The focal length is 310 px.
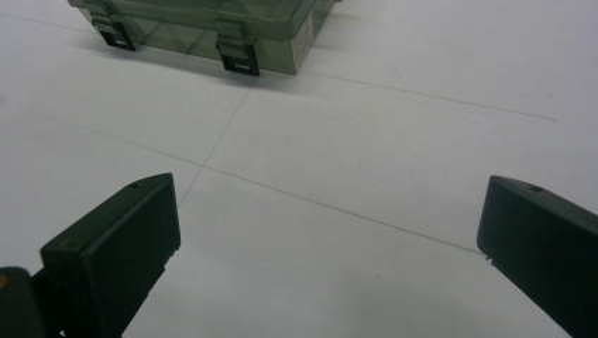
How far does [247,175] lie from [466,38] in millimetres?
183

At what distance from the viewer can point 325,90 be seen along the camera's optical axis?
0.21 m

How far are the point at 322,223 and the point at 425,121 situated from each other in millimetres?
91

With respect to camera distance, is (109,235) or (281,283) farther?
(281,283)

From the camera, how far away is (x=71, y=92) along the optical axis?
24.4 centimetres

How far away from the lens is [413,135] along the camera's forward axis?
0.607 ft

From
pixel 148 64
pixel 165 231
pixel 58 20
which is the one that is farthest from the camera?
pixel 58 20

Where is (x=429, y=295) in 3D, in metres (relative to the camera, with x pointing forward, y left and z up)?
(0.142, -0.061, -0.059)

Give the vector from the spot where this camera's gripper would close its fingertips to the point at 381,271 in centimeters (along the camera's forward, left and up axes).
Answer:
(3.8, -3.2, -4.4)

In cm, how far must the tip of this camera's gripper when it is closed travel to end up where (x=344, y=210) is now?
6.0

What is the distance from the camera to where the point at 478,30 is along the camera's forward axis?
0.727ft

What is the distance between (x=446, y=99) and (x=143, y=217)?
0.19 meters

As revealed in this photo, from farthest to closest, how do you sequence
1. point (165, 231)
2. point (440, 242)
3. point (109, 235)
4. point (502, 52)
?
1. point (502, 52)
2. point (440, 242)
3. point (165, 231)
4. point (109, 235)

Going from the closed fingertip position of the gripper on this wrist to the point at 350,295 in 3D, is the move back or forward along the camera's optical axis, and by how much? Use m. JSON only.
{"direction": "forward", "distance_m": 0.034}

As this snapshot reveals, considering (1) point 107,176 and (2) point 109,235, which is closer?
(2) point 109,235

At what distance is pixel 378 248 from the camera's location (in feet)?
0.51

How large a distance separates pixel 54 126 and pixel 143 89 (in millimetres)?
70

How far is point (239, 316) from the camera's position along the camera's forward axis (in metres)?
0.15

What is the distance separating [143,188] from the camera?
81 mm

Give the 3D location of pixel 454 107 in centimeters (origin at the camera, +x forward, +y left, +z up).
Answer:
(19.2, -9.8, 3.8)

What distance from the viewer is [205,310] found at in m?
0.15

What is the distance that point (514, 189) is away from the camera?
0.264 feet

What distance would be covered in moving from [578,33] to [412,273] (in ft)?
0.68

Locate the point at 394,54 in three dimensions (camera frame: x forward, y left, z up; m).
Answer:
(0.220, -0.069, 0.083)

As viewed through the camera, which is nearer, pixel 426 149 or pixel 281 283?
pixel 281 283

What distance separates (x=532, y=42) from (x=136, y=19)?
283mm

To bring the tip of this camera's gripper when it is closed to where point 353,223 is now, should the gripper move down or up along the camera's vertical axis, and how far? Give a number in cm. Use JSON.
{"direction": "down", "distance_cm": 2.3}
